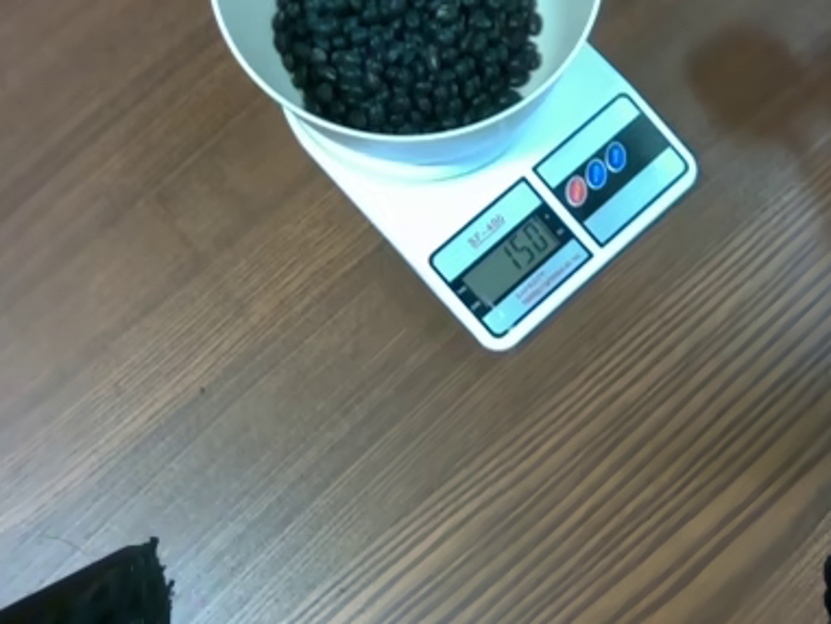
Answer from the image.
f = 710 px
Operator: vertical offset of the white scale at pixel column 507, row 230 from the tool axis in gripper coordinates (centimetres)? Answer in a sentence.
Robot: The TCP, moving up or down in the gripper's own frame to center on the white scale at pixel column 507, row 230, needs to go 3.8 centimetres down.
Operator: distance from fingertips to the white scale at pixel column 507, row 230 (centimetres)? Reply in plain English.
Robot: Straight-line range from the fingertips to the white scale at pixel column 507, row 230: 28.3 centimetres.
